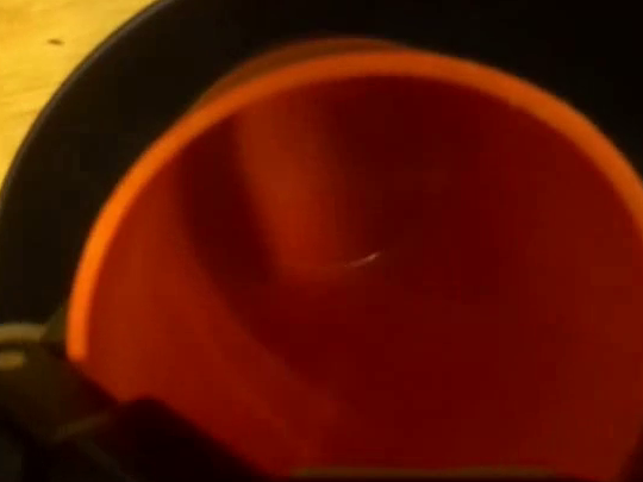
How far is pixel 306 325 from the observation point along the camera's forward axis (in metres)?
0.197

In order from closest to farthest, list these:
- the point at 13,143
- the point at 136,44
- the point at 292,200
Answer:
the point at 136,44 < the point at 292,200 < the point at 13,143

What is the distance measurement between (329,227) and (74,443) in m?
0.122

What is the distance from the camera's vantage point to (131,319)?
0.462ft

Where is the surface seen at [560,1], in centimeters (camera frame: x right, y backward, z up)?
(4.0, -15.6, 4.1)

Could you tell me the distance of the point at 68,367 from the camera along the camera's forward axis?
0.115m

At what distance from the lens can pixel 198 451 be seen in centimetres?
9.2

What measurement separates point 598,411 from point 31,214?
0.370 feet

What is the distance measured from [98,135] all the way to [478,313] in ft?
0.275

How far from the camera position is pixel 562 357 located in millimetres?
154

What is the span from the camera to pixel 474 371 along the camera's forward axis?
175 millimetres

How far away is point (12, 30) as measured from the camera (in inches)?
8.97

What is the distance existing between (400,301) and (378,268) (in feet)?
0.042

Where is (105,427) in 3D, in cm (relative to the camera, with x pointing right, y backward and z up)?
(-2.3, -9.3, -2.0)

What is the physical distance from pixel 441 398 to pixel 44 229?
0.088m

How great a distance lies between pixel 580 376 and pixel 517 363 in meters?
0.019

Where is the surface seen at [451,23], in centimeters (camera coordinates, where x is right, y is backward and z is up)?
(2.3, -16.2, 3.9)

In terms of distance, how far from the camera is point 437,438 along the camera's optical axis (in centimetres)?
16.9

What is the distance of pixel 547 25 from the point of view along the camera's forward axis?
16.0 centimetres

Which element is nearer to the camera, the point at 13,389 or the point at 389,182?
the point at 13,389

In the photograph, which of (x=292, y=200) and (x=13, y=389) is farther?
(x=292, y=200)

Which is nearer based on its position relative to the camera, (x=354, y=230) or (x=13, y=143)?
(x=354, y=230)

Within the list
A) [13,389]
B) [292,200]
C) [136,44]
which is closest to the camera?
[13,389]
